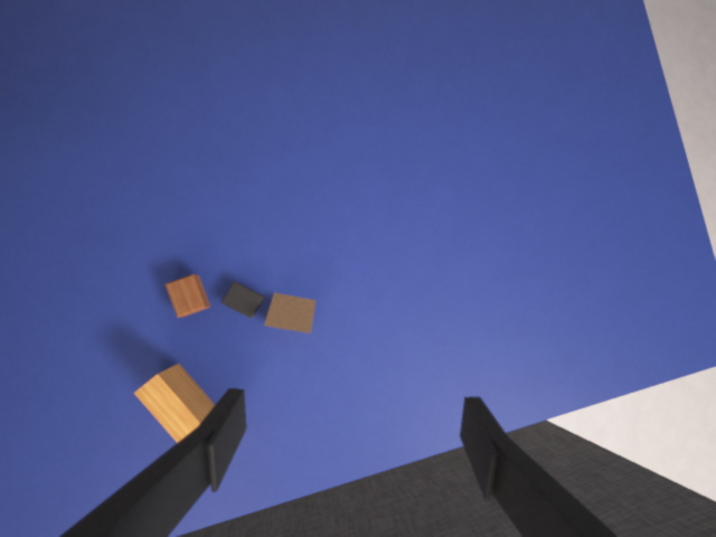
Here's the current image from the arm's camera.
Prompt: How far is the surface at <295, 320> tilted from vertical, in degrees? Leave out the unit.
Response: 45

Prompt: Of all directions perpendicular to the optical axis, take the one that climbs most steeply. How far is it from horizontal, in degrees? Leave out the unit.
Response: 12

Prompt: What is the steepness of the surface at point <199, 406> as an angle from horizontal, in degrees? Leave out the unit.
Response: 90

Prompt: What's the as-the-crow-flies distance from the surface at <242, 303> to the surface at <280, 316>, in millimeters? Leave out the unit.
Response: 46

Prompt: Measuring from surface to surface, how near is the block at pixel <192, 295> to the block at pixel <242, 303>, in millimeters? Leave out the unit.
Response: 14

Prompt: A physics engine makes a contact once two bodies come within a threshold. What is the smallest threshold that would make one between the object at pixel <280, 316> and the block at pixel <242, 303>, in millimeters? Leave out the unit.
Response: 9

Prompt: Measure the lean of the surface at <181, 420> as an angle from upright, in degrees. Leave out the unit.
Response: 90

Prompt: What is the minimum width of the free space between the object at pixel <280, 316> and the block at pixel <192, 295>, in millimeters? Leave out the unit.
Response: 66

